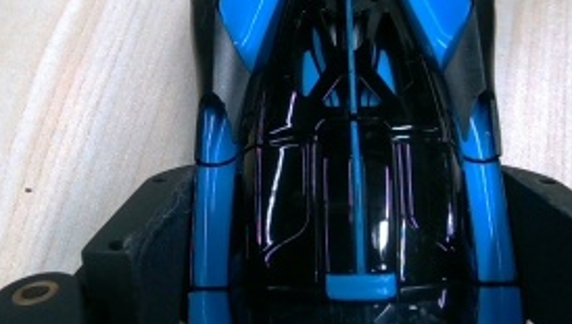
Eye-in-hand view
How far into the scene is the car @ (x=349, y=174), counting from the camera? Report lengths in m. 0.077
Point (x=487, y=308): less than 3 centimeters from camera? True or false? False.
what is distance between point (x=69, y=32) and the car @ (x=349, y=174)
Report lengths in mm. 96
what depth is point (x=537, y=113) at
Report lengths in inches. 4.6
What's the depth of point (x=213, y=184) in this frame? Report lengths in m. 0.083
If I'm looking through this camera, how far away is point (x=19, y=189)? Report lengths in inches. 4.6
